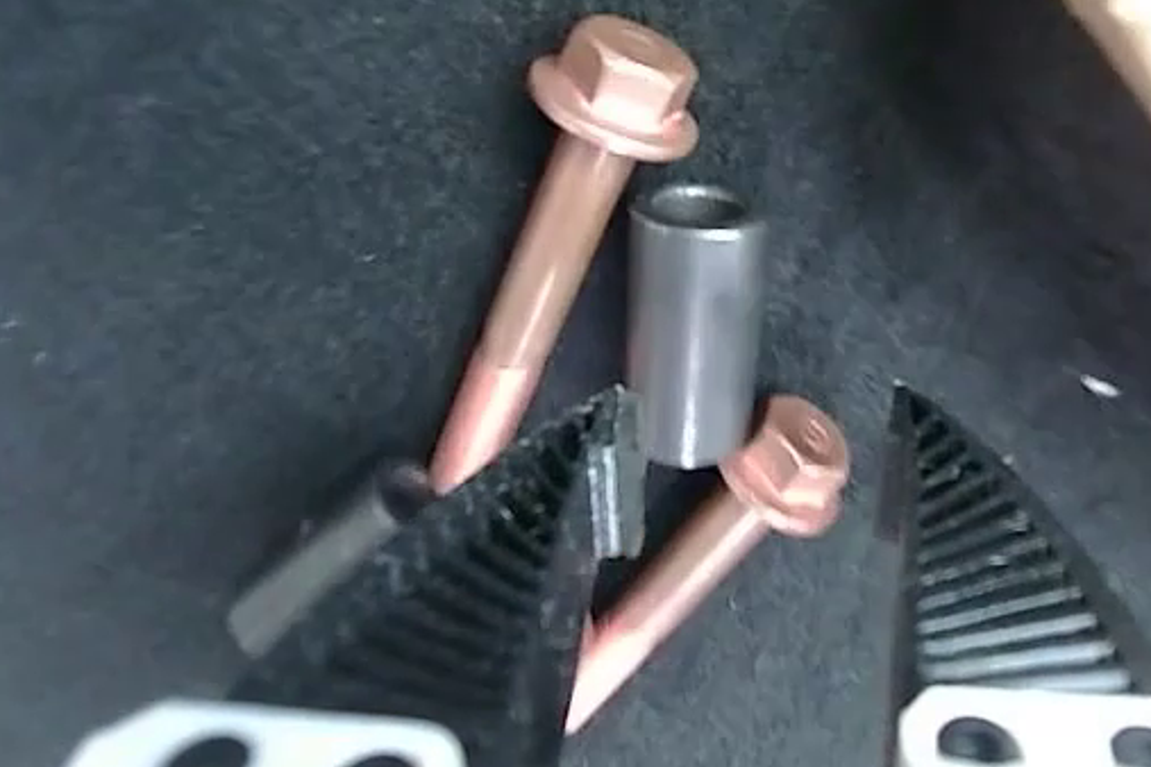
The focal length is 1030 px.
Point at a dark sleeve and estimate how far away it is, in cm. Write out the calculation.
Location: (695, 321)
Endpoints: (691, 468), (699, 185)
Size in pixels = √((699 - 691)² + (468 - 185)²) = 283 px
Real size ≈ 4.0 cm
Distance from the camera = focal length × real size / size in pixels = 1030 × 4.0 / 283 = 14.6 cm
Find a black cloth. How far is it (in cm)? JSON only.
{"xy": [248, 17], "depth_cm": 13.8}
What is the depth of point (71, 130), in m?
0.144
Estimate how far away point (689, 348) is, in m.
0.141
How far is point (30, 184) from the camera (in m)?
0.147
